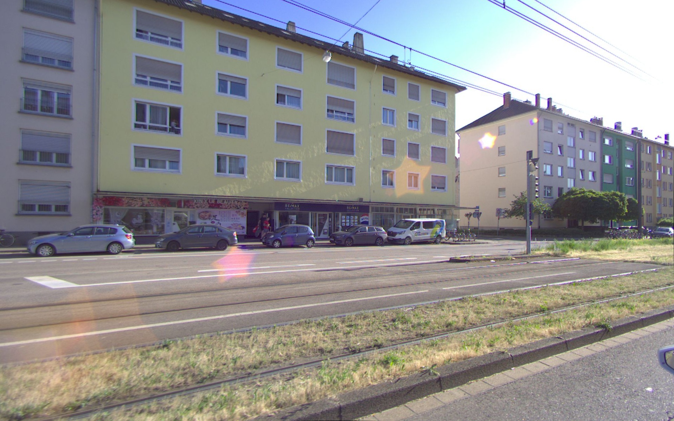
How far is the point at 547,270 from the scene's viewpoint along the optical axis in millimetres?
9921

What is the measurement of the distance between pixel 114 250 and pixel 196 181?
24.9 feet

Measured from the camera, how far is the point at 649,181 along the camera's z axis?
61670 millimetres

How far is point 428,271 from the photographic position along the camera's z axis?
1009 cm

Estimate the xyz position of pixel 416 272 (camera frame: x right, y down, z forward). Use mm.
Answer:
(2183, 1621, 9846)

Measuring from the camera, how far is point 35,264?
41.0 feet

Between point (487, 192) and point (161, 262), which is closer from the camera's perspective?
point (161, 262)

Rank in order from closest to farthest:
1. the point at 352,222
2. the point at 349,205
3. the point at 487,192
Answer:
the point at 349,205 → the point at 352,222 → the point at 487,192

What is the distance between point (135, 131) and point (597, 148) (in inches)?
2381

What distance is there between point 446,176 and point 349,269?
28.5m

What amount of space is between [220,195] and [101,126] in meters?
7.93

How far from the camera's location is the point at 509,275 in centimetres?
921

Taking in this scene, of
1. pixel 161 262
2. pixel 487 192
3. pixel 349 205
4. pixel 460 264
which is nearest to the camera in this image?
pixel 460 264

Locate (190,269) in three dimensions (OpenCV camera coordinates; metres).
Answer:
(-4.73, 1.71, 10.95)

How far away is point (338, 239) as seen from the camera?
956 inches

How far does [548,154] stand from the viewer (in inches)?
1798

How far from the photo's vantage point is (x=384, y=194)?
31935mm

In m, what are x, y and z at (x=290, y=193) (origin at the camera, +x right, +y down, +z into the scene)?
(-3.89, -1.50, 27.28)

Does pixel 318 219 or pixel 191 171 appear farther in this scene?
pixel 318 219

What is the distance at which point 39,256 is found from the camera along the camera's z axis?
15.5 m

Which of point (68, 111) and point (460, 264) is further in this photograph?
point (68, 111)

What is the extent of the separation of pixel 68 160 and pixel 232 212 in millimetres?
9882

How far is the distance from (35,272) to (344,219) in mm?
25575
